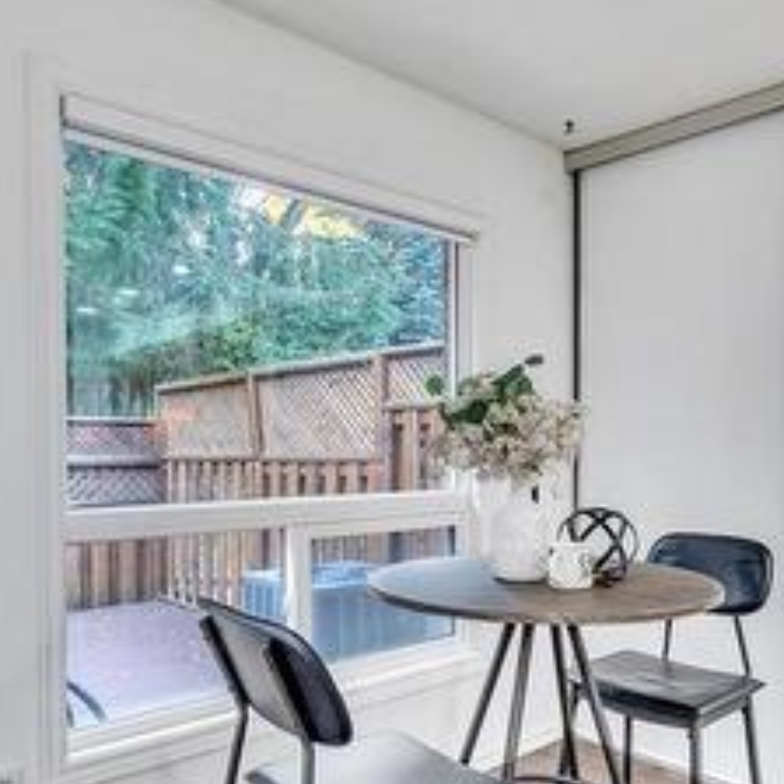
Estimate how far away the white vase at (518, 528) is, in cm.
178.6
